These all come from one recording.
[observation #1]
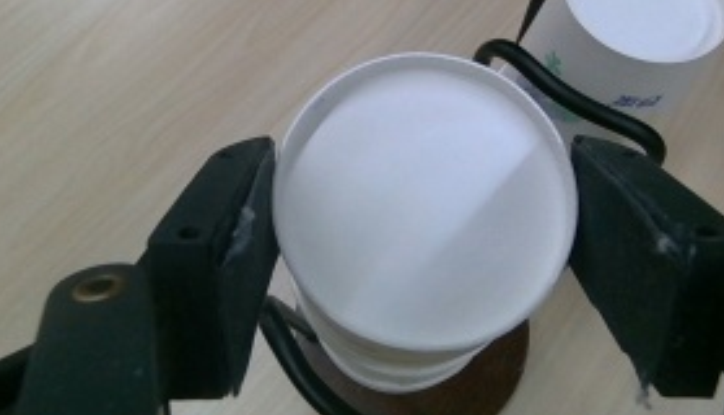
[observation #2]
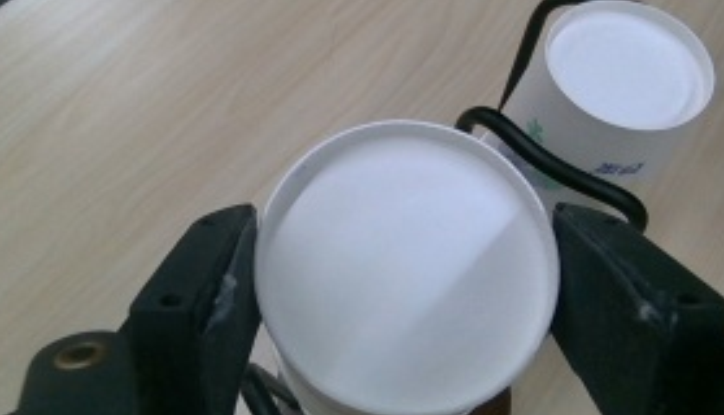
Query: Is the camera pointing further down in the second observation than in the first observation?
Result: no
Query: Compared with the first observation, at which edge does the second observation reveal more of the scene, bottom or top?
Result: top
